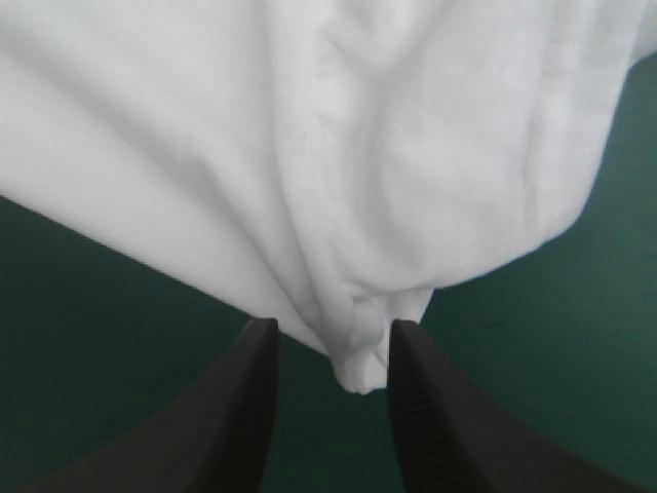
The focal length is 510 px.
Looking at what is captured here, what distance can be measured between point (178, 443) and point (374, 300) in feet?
0.357

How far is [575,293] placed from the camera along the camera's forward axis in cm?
15.9

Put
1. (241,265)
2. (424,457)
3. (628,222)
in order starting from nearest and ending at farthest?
1. (424,457)
2. (628,222)
3. (241,265)

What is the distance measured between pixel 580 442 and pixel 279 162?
0.138 meters

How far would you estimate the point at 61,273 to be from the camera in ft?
0.654

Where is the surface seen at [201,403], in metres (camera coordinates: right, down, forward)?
(-0.020, 0.029, 0.082)

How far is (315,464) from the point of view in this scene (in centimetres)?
19.9

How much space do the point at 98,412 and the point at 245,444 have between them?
15.8 cm

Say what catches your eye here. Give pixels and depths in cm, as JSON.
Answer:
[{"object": "T-shirt", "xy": [360, 375], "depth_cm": 18.1}]

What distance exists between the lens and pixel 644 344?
0.521 feet

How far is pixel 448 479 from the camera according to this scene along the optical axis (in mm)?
71

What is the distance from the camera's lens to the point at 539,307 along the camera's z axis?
6.40 inches

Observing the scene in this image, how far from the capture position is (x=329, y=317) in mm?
173

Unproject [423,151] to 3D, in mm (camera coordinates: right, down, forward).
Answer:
(29, -22, 156)

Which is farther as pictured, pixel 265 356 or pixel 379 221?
pixel 379 221

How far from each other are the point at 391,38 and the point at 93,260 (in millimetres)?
135

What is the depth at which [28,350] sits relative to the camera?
214 mm

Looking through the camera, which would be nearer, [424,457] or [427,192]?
[424,457]
